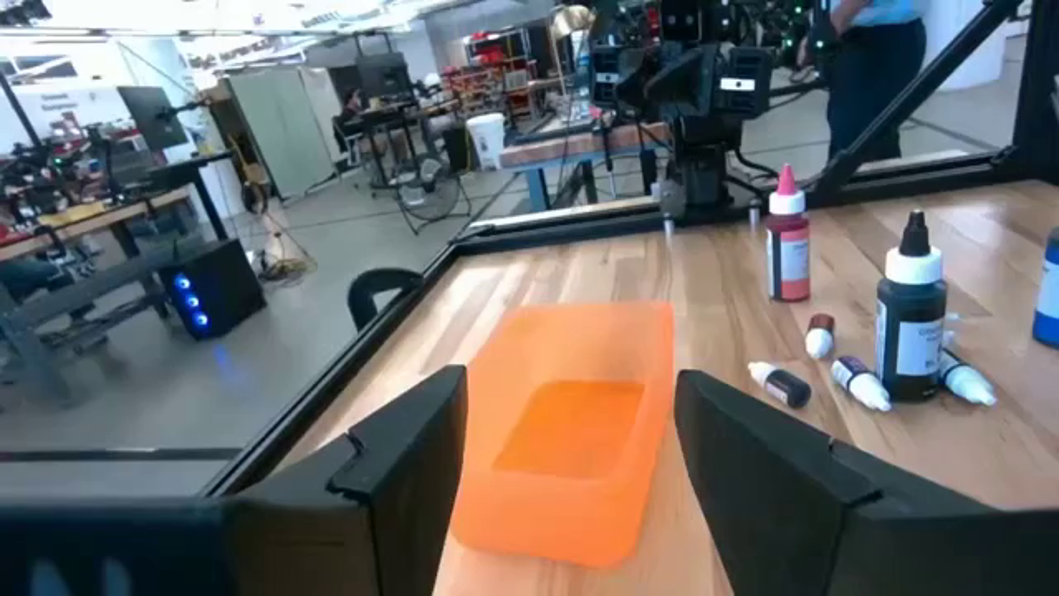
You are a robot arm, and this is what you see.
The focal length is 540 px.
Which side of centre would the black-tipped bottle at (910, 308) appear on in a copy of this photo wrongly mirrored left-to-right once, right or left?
left

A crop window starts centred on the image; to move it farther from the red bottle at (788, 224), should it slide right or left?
left

